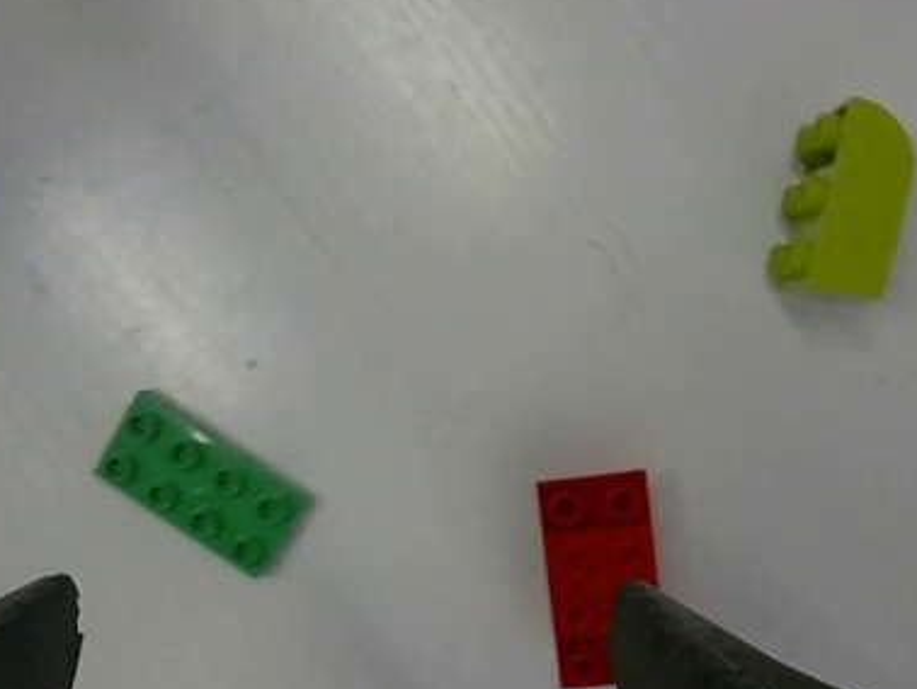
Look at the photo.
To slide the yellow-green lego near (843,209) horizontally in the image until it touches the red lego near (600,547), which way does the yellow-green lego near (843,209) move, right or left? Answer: left
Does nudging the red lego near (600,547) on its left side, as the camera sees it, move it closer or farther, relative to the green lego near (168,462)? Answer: farther
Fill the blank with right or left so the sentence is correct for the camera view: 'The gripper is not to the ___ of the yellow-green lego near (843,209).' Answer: right
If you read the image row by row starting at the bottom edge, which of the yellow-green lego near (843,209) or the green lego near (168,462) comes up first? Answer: the green lego
